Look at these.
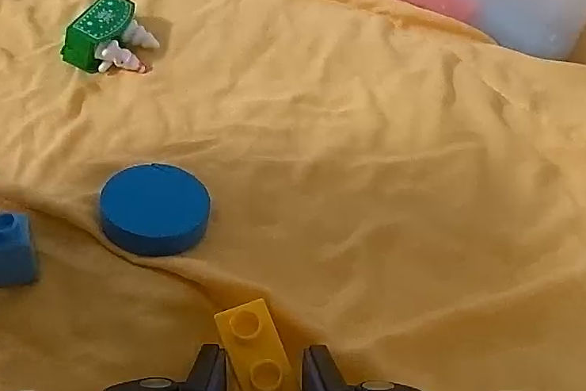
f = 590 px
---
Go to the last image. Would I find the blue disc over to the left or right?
Left
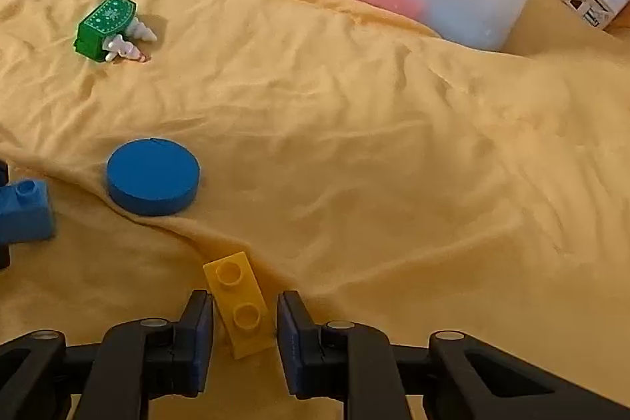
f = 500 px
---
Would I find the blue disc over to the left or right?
Left
